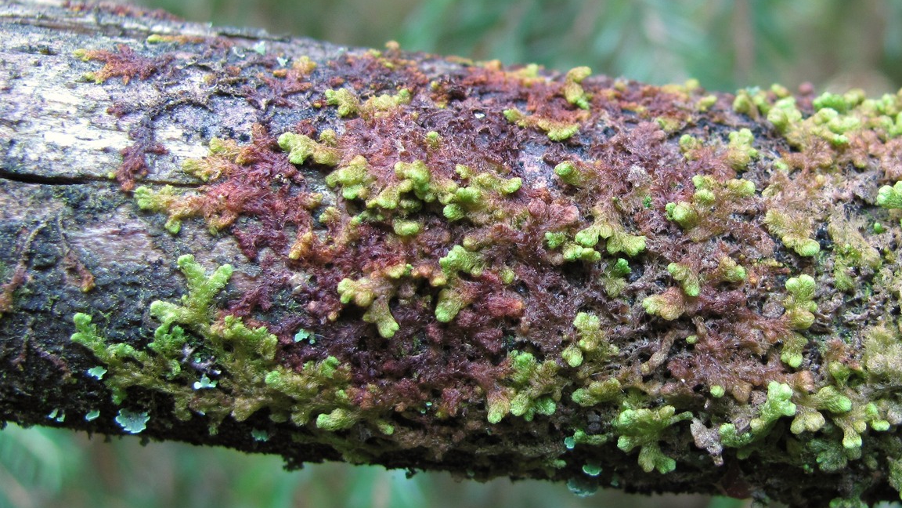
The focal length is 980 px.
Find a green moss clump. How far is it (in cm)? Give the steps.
Pixel: (217, 363)
Edge pixels: (77, 328), (391, 429)
Apparent span = √((391 − 77)² + (429 − 328)²) = 330 px
True span ≈ 2.2 cm
Depth = focal length × true span ÷ apparent span = 980 × 2.2 ÷ 330 = 6.5 cm
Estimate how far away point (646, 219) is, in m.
0.07
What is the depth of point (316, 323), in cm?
6.6
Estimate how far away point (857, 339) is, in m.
0.07
